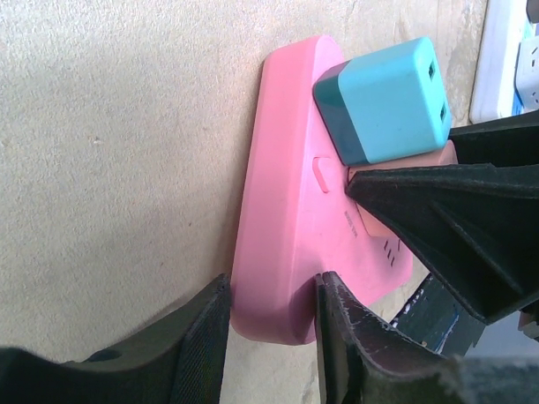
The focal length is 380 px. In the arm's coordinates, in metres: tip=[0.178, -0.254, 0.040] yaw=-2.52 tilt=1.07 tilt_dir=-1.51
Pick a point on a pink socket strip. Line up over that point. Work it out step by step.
Pink socket strip: at (304, 238)
Spot straight below the gripper: (278, 277)
Gap right in the image ≈ 0.006 m
Gap up in the image ≈ 0.015 m
Image right, in the arm's axes = (cos(yaw), sin(yaw)) = (cos(-2.52), sin(-2.52)) = (-0.813, -0.582)
Image up, in the arm's axes = (-sin(yaw), cos(yaw)) = (0.582, -0.813)
Move = gap right × image right + gap up × image up = 0.006 × (-0.813, -0.582) + 0.015 × (0.582, -0.813) = (0.004, -0.016) m
Goal = tip + move = (0.178, -0.254) + (0.004, -0.016) = (0.182, -0.270) m
Length of the move = √(0.004² + (-0.016)²) = 0.016 m
Lined up already (within 0.02 m)? 0.016 < 0.02, so yes
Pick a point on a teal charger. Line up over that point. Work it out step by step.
Teal charger: at (379, 94)
Spot straight below the gripper: (278, 277)
Gap right in the image ≈ 0.023 m
Gap up in the image ≈ 0.070 m
Image right, in the arm's axes = (cos(yaw), sin(yaw)) = (cos(-2.52), sin(-2.52)) = (-0.813, -0.582)
Image up, in the arm's axes = (-sin(yaw), cos(yaw)) = (0.582, -0.813)
Move = gap right × image right + gap up × image up = 0.023 × (-0.813, -0.582) + 0.070 × (0.582, -0.813) = (0.022, -0.070) m
Goal = tip + move = (0.178, -0.254) + (0.022, -0.070) = (0.200, -0.324) m
Length of the move = √(0.022² + (-0.070)²) = 0.073 m
Lined up already (within 0.02 m)? 0.073 ≥ 0.02, so no
